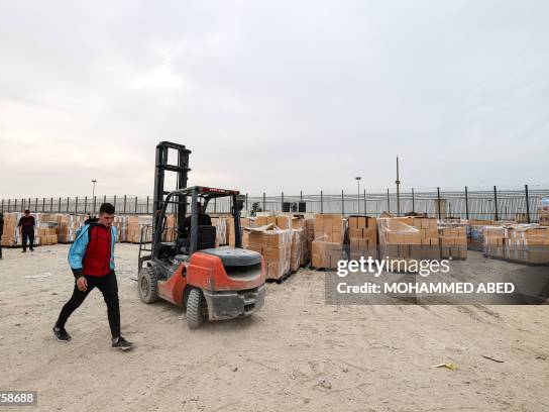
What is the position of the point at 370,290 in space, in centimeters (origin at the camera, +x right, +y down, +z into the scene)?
(233, 205, 737)

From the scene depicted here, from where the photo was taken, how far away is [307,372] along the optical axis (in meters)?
3.35

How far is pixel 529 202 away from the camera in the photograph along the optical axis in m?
20.5

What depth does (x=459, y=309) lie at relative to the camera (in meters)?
5.82

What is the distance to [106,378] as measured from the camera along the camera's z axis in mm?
3146

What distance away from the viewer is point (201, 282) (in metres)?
4.43

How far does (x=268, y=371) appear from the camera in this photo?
11.0 feet

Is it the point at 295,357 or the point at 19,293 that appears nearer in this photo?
the point at 295,357

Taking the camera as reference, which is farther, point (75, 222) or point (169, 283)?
point (75, 222)

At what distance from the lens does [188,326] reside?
467 centimetres

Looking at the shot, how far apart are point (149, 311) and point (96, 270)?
1894 millimetres

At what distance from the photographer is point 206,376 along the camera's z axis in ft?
10.6

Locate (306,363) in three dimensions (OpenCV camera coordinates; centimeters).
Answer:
(37, 185, 357)

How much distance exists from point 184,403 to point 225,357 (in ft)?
3.19

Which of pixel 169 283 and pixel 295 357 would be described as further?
pixel 169 283

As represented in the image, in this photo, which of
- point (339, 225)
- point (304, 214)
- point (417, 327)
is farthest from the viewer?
point (304, 214)

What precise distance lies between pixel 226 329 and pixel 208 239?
1516 millimetres

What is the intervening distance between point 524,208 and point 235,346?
24151mm

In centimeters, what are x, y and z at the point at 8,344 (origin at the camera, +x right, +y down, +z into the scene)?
(-346, 181, 388)

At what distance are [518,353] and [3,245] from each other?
1916cm

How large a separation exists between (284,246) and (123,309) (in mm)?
4122

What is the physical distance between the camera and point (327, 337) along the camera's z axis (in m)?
4.36

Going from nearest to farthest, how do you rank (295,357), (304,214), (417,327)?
1. (295,357)
2. (417,327)
3. (304,214)
